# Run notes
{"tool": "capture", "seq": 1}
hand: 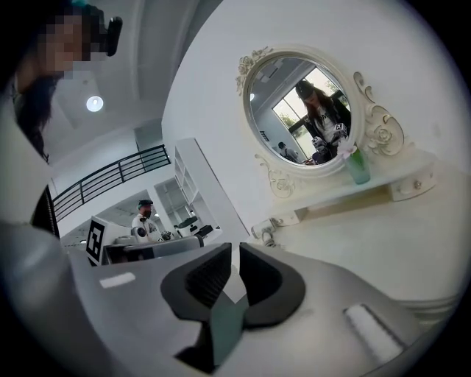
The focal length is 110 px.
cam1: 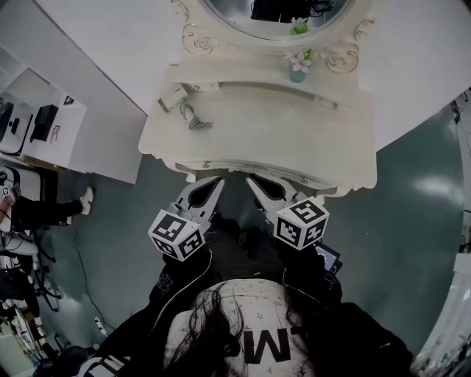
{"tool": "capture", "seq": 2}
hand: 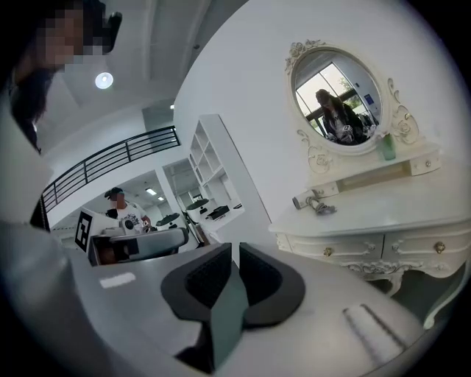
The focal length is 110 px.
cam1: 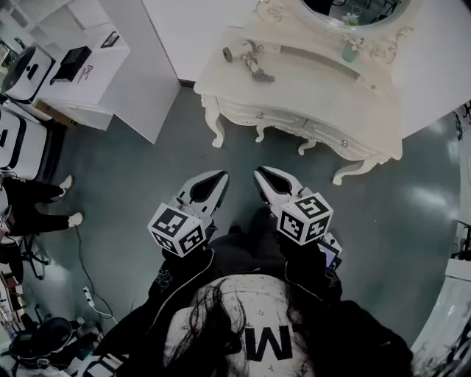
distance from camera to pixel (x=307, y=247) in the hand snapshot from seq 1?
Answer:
31.4 centimeters
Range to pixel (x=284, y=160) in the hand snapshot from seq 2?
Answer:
77.9 centimeters
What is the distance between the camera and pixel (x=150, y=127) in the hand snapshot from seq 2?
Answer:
287.1 centimeters
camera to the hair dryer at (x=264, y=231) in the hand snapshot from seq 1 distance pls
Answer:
49.1 centimeters
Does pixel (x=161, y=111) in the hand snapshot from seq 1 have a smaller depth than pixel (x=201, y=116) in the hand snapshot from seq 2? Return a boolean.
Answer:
false
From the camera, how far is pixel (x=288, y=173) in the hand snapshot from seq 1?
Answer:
51.4 centimeters
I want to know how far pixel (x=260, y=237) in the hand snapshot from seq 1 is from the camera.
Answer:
53.0 centimeters
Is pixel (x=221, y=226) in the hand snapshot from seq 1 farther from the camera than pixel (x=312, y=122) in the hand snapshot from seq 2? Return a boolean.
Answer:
true
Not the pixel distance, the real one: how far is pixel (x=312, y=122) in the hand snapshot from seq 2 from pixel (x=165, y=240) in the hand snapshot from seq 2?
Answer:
78.7 centimeters
